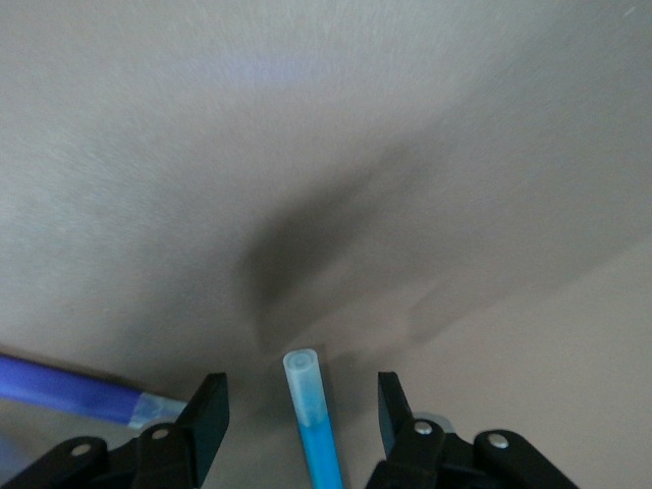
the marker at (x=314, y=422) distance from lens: 7 in
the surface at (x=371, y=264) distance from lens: 6 in
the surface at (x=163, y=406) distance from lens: 7 in
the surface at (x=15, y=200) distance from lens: 6 in
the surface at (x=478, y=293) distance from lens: 7 in
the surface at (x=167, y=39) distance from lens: 5 in
